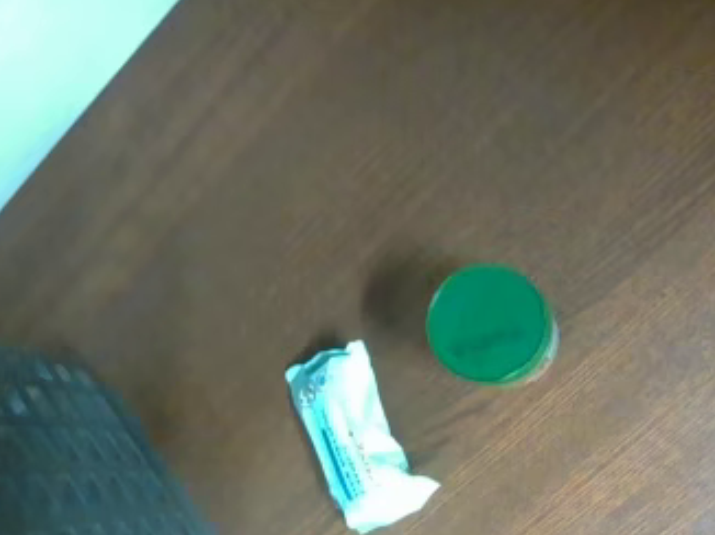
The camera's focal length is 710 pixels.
How far should the jaws open to grab the green-lidded jar? Give it in cm. Number only. -> 7.2
